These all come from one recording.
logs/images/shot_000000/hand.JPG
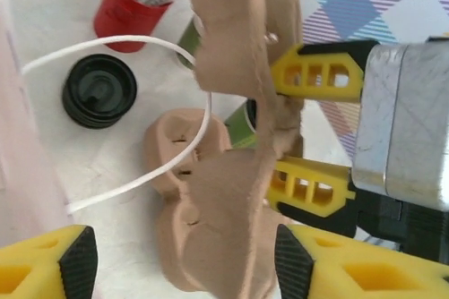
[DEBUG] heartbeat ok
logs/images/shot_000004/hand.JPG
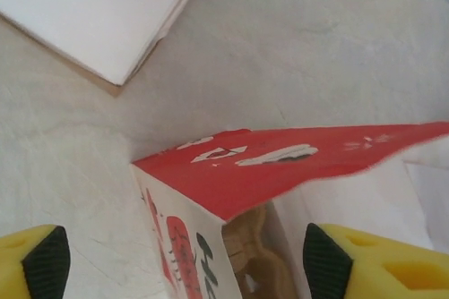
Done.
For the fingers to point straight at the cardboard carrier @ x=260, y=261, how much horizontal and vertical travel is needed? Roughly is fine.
Jog 7 cm right and 21 cm down.
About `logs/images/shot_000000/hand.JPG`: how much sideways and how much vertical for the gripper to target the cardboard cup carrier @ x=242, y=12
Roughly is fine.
2 cm right and 4 cm up should do it.
